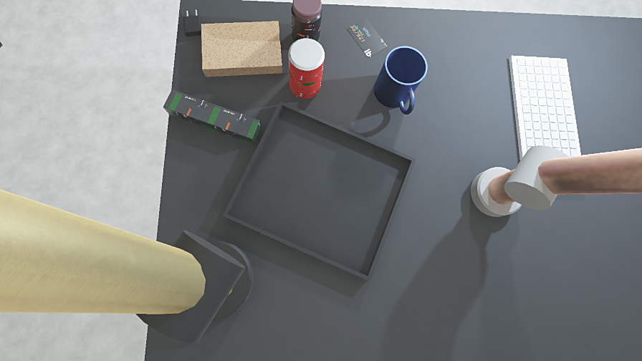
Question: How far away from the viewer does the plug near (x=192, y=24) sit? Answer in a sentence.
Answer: Its depth is about 76.0 cm.

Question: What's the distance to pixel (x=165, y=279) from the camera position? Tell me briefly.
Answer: 37.8 cm.

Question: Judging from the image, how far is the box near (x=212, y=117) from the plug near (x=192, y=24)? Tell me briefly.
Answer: 23.0 cm

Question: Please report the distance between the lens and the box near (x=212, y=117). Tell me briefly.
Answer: Looks like 69.4 cm.

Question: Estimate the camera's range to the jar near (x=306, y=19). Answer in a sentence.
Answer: I'd say 68.9 cm.

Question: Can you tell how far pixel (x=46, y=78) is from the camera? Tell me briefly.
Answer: About 139.1 cm from the camera.

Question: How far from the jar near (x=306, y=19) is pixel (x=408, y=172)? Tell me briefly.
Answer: About 36.1 cm.

